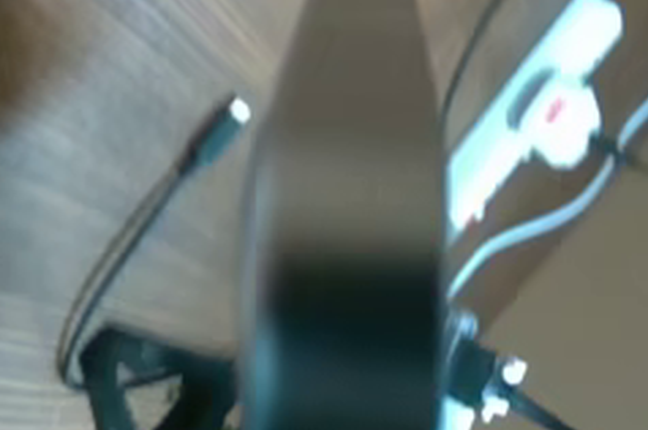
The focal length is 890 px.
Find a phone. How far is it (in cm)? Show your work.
Pixel: (344, 336)
Edge pixels: (243, 363), (442, 366)
Apparent span = √((442 - 243)² + (366 - 363)²) = 199 px
Real span ≈ 1.2 cm
Depth = focal length × real span / apparent span = 890 × 1.2 / 199 = 5.4 cm
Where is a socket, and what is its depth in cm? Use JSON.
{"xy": [543, 85], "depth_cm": 56.9}
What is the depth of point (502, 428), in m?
0.977
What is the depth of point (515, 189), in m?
0.736
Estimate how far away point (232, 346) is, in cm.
52.9
